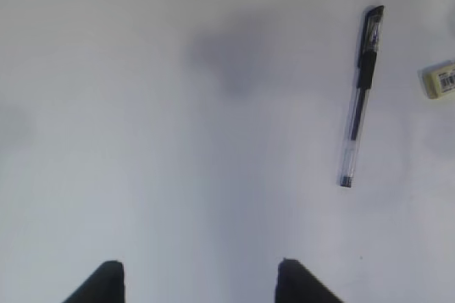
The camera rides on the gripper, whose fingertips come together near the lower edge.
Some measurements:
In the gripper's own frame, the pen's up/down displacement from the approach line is 7 cm up.
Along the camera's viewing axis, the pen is 35 cm out.
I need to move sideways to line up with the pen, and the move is 14 cm right.
